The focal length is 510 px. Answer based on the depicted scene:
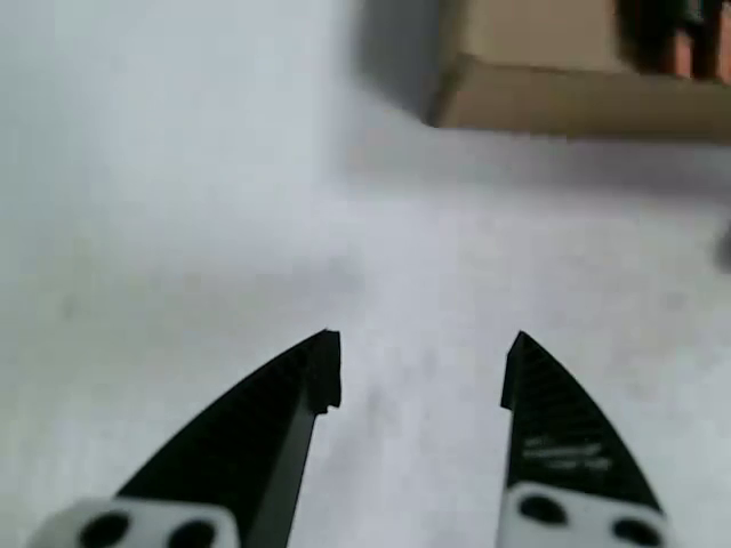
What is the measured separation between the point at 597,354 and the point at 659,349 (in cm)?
2.2

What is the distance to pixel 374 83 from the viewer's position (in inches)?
7.58

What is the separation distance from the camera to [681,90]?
0.155 metres

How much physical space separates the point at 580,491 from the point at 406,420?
4.00 inches

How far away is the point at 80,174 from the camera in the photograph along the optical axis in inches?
7.28

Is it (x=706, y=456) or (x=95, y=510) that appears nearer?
(x=95, y=510)

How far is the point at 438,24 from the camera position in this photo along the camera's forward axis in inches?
7.74

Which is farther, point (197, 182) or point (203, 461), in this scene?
point (197, 182)

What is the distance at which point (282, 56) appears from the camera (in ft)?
0.633

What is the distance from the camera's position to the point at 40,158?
18.5 cm

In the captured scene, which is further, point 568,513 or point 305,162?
point 305,162

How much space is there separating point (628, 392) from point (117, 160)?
19.9 cm

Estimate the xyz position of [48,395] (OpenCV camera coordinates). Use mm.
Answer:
(-108, 41, 176)

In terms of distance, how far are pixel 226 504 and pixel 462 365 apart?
114mm

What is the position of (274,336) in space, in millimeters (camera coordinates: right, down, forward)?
(-32, 22, 179)

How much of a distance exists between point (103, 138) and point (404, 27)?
11.8 cm

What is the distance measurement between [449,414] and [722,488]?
0.098 meters

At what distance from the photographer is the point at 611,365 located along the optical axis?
0.594 ft

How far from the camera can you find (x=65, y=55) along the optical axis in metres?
0.191

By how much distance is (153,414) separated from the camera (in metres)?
0.175

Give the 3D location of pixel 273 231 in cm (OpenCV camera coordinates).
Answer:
(-3.3, -1.5, 18.4)
